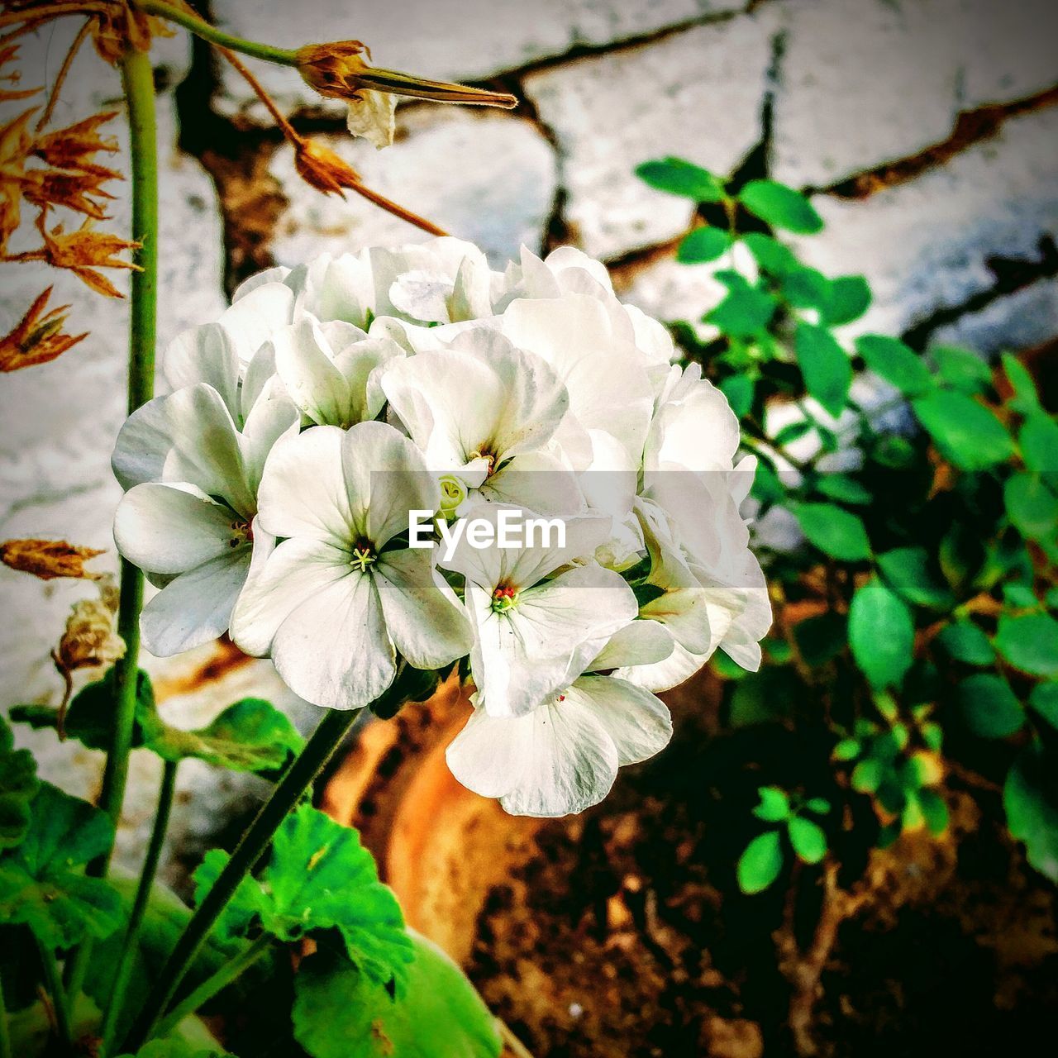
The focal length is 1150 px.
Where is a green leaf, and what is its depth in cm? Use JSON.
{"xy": [320, 893], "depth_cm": 25.2}
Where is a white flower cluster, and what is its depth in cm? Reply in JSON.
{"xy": [452, 445], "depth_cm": 17.5}
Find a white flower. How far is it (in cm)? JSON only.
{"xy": [346, 569], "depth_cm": 17.5}
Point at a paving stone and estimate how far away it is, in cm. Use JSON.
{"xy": [429, 183], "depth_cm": 38.5}
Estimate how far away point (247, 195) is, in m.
0.363
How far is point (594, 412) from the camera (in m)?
0.180
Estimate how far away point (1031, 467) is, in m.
0.321
